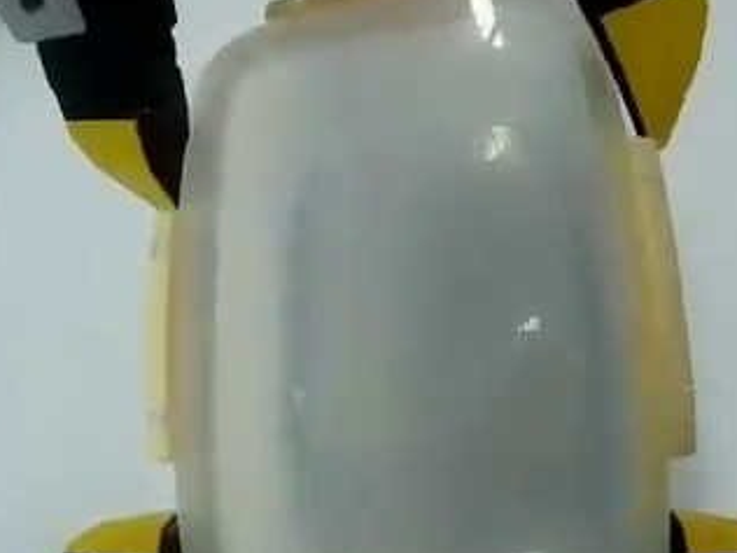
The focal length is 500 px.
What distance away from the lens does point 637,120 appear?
85mm

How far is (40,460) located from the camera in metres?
0.228

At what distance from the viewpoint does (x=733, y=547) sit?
0.065 metres

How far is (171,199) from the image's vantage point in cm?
12.2

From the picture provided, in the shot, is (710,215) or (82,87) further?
(710,215)

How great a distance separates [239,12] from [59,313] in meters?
0.192

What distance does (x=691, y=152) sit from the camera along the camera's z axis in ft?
0.479

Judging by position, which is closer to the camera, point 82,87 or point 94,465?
point 82,87

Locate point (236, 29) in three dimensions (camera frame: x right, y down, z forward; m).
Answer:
(-0.075, -0.132, 0.238)

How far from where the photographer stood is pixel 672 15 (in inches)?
2.51

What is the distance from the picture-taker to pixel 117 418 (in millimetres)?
209

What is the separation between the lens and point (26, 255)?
26.7 cm

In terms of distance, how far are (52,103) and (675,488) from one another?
42.8 centimetres

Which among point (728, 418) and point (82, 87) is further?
point (728, 418)

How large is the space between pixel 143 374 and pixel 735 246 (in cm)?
24.5

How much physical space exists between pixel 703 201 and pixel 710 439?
0.082 meters

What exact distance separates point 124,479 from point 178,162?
0.540 feet

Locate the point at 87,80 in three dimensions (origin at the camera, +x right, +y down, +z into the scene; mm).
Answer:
(-63, -42, 90)

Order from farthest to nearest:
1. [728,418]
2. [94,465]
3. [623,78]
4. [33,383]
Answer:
[33,383]
[94,465]
[728,418]
[623,78]

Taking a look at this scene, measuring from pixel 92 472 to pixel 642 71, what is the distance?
272 millimetres

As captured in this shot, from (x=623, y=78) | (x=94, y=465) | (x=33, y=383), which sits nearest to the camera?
(x=623, y=78)

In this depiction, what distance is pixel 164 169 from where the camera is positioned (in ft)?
0.372

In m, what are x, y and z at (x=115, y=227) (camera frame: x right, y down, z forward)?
(-0.134, -0.026, 0.235)
